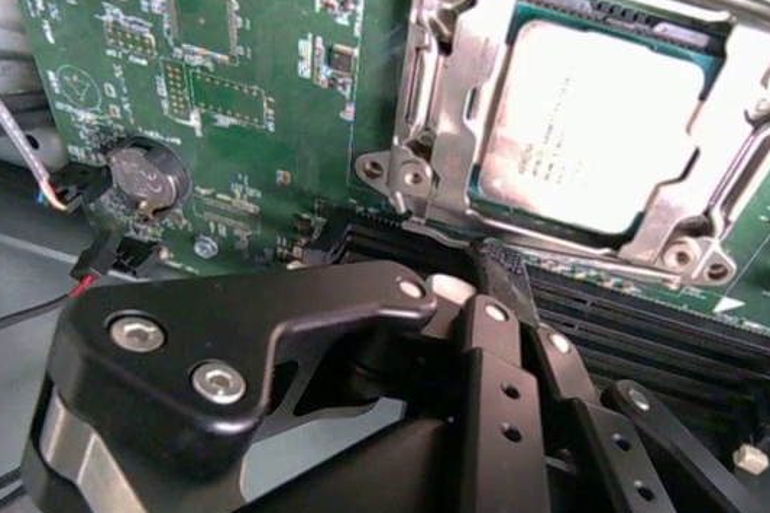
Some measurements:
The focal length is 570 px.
**Ignore everything else; how wide is the chip at pixel [602, 122]? Answer in a sentence.**
The estimated width of the chip at pixel [602, 122] is 44 millimetres.

**Judging from the image, how far is the chip at pixel [602, 122] from the stiff cover at pixel [432, 92]? Answer in a sentence.**
As the crow flies, the chip at pixel [602, 122] to the stiff cover at pixel [432, 92] is 38 millimetres.

